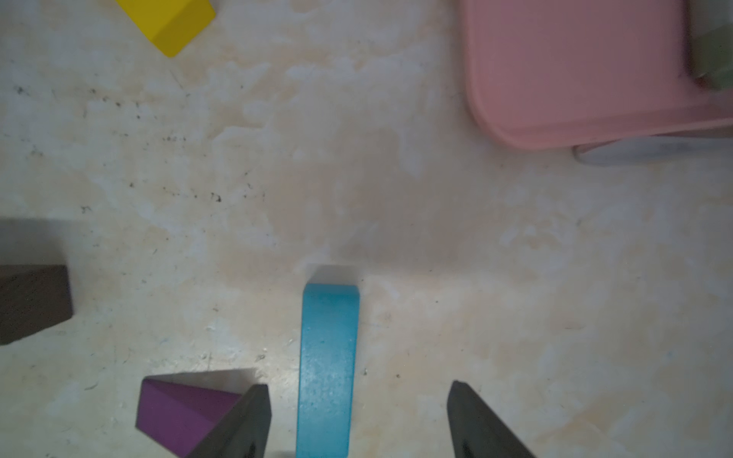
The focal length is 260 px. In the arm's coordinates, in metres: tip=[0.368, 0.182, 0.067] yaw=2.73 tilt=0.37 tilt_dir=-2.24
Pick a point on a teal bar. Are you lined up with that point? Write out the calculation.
Teal bar: pixel (326, 368)
Spot straight below the gripper: (355, 336)
Error right in the picture ≈ -0.015 m
Error up in the picture ≈ -0.015 m
Picture right, in the arm's axes = (cos(yaw), sin(yaw)) = (cos(2.73), sin(2.73)) = (-0.916, 0.400)
Picture up, in the arm's axes = (-sin(yaw), cos(yaw)) = (-0.400, -0.916)
Move = error right × picture right + error up × picture up = -0.015 × (-0.916, 0.400) + (-0.015) × (-0.400, -0.916) = (0.020, 0.008) m
Goal = tip + move = (0.368, 0.182) + (0.020, 0.008) = (0.388, 0.190) m
Distance to move = √(0.020² + 0.008²) = 0.022 m
Lined up (within 0.02 m)? 0.022 ≥ 0.02, so no
